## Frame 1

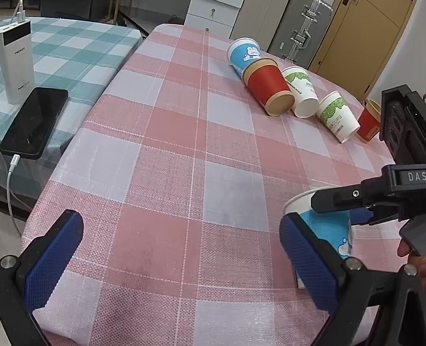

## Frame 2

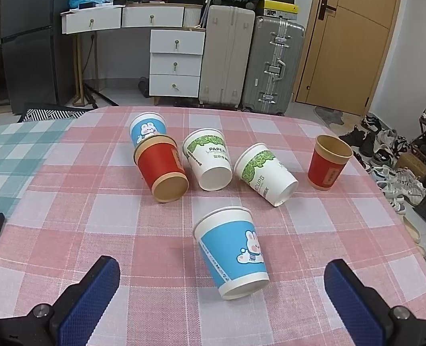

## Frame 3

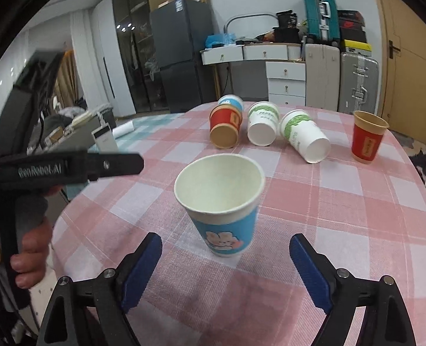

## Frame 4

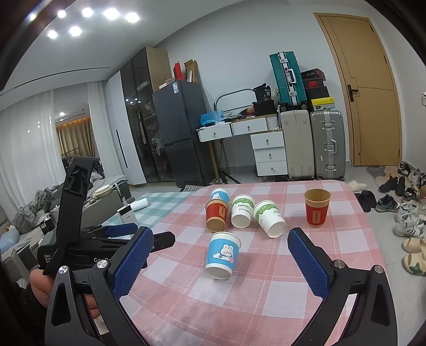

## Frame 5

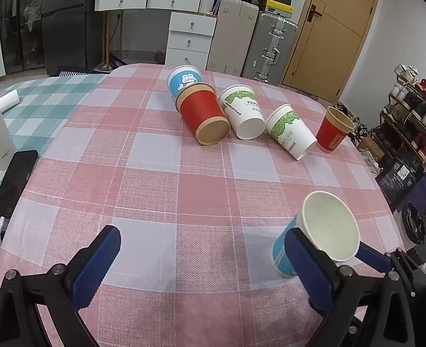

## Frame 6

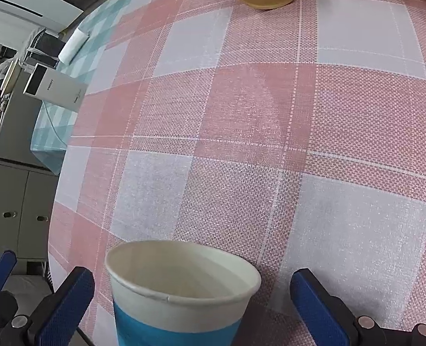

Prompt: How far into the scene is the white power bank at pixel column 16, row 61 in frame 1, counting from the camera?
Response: 26.7 cm

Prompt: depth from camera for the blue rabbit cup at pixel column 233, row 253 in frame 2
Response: 23.5 cm

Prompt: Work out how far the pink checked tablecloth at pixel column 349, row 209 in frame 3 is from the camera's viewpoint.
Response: 18.6 cm

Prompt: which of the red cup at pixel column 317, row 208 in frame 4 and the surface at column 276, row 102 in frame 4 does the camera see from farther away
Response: the surface at column 276, row 102 in frame 4

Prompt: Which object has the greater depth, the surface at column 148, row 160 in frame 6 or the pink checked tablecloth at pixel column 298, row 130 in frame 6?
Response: the surface at column 148, row 160 in frame 6

